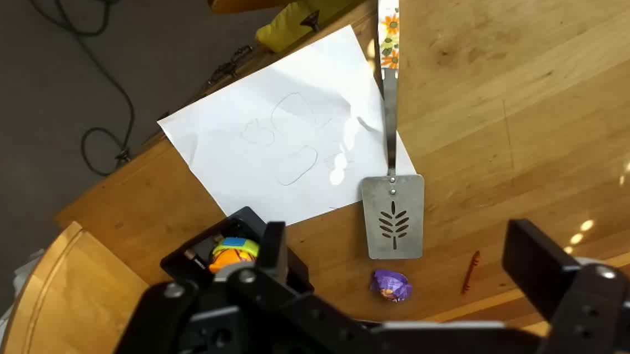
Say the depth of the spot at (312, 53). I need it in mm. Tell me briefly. 457mm, roughly.
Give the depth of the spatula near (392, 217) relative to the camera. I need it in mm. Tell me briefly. About 547mm from the camera.
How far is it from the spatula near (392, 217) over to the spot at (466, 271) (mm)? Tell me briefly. Best guess: 157mm.
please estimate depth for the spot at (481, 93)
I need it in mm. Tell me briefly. 455mm from the camera.
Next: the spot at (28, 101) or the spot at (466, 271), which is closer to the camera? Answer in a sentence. It's the spot at (466, 271).
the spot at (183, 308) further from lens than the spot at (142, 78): No
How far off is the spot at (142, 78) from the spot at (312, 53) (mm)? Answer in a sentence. The distance is about 1082mm.
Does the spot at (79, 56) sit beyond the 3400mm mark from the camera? No
